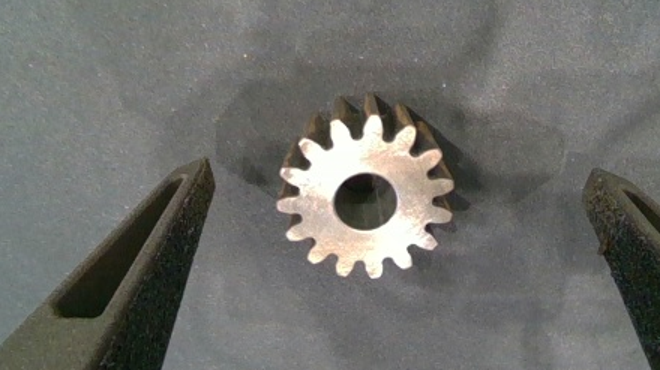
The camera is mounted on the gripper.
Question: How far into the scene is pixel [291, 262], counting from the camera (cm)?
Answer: Pixel [291, 262] sits 15.1 cm from the camera.

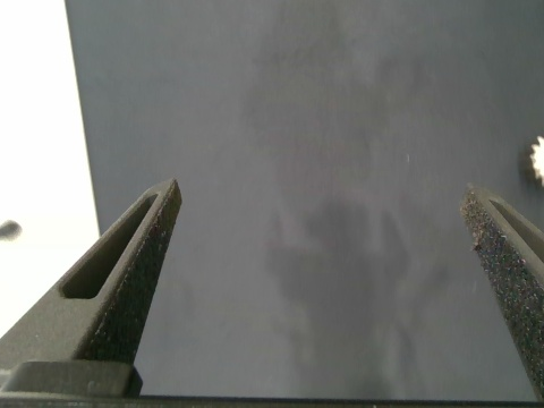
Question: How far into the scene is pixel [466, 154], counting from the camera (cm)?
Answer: Pixel [466, 154] sits 32.6 cm from the camera.

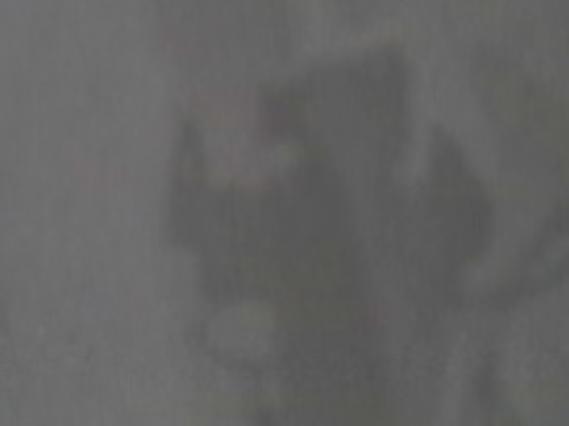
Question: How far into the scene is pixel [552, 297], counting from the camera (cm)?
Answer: Pixel [552, 297] sits 36.7 cm from the camera.

